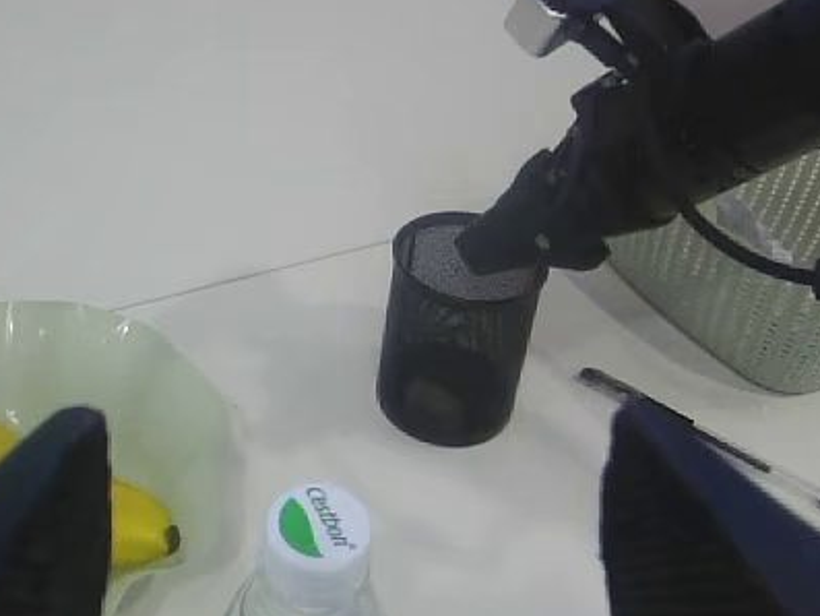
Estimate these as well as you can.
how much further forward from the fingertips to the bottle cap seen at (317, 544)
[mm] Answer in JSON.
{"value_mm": 133}
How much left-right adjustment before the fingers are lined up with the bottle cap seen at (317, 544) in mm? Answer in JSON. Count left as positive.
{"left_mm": 9}
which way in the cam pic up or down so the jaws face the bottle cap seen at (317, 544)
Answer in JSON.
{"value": "down"}
